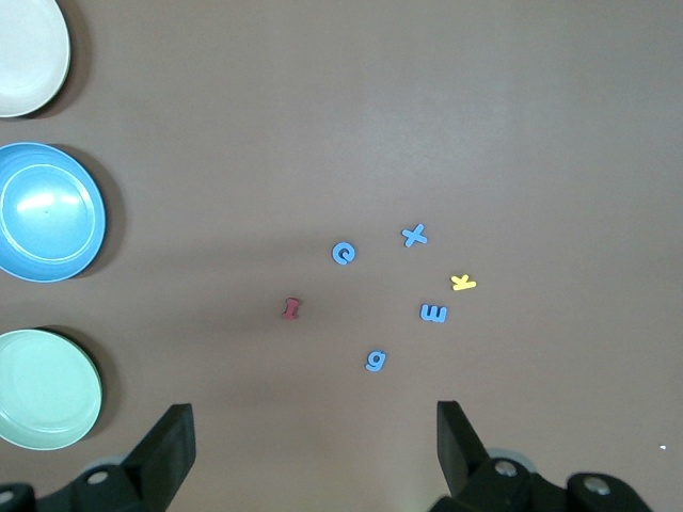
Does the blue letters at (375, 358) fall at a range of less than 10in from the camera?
no
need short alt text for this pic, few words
Small colourful letters and plates on a plain surface
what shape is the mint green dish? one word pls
Round
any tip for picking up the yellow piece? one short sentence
Pinch it gently by its sides, since it's small and lying flat.
